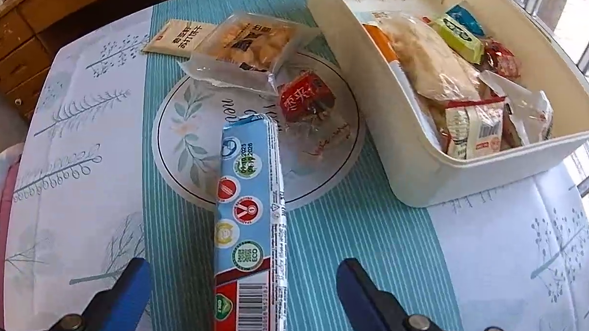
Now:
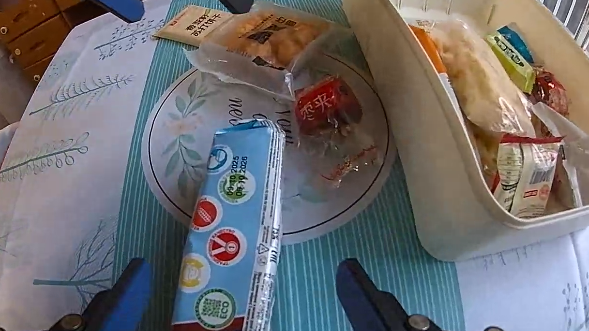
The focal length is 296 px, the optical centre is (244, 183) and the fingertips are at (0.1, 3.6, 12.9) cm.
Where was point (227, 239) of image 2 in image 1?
[247, 204]
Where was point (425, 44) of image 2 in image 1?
[378, 39]
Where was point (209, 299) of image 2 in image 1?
[241, 249]
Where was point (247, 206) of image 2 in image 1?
[258, 178]
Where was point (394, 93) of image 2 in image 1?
[358, 80]
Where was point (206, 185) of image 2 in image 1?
[223, 168]
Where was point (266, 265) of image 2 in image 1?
[279, 218]
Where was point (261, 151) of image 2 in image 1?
[262, 138]
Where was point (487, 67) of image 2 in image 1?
[431, 51]
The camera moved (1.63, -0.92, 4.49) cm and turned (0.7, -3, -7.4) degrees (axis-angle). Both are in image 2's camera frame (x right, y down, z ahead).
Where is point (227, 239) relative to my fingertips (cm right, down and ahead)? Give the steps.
Same point in image 1: (247, 204)
Lens distortion: small
With the camera's turn undone = (247, 204) rotated by (-0.7, 3, 7.4) degrees = (260, 209)
Parallax in x = 260 - 227 = 33 px
Pixels from centre = 260 - 244 = 16 px
Depth = (focal length × move right - pixels from centre × move ahead) / parallax = (296 × 1.63 - 16 × 4.49) / 33 = (482.48 - 71.84) / 33 = 410.64 / 33 = 12.4 cm
Right of the camera = (x - centre x) × depth / focal length = (227 - 244) × 12.4 / 296 = -0.7 cm
Down from the camera = (y - centre y) × depth / focal length = (239 - 183) × 12.4 / 296 = 2.3 cm
Offset = (right, down, depth) - fingertips = (-0.7, 2.3, 12.4) - (0.1, 3.6, 12.9) = (-0.8, -1.3, -0.5) cm
Between the fingers? maybe
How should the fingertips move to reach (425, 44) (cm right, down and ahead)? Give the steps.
Same point in image 1: (378, 39)
Lens distortion: too large to triangulate
Estimated depth ≈ 13.9 cm
Right of the camera ≈ 10.9 cm
Down from the camera ≈ -8.3 cm
Offset = (right, down, depth) - fingertips = (10.9, -8.3, 13.9) - (0.1, 3.6, 12.9) = (10.8, -11.9, 1.0) cm
Between the fingers? no
